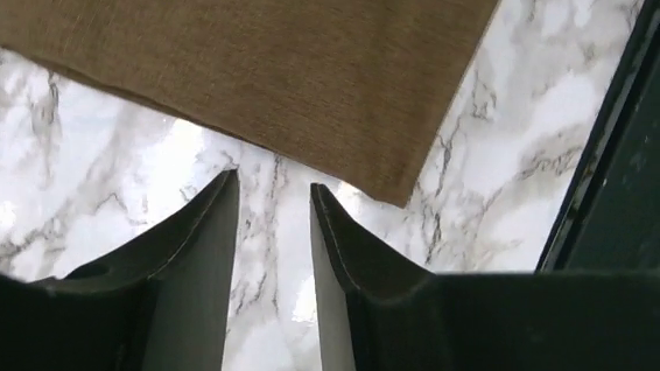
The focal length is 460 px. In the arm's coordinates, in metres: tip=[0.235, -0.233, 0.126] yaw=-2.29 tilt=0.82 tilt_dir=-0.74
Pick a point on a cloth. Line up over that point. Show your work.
Cloth: pixel (295, 1)
Where the gripper would land: (274, 159)
Error right in the image ≈ 0.011 m
Error up in the image ≈ 0.084 m
Image right, in the arm's axes = (cos(yaw), sin(yaw)) = (cos(-2.29), sin(-2.29)) = (-0.659, -0.752)
Image up, in the arm's axes = (-sin(yaw), cos(yaw)) = (0.752, -0.659)
Move = error right · image right + error up · image up = 0.011 · (-0.659, -0.752) + 0.084 · (0.752, -0.659) = (0.056, -0.064) m
Goal = tip + move = (0.235, -0.233) + (0.056, -0.064) = (0.291, -0.297) m
Distance to move = √(0.056² + (-0.064)²) = 0.085 m
Lined up to begin with (within 0.02 m)? 0.085 ≥ 0.02, so no
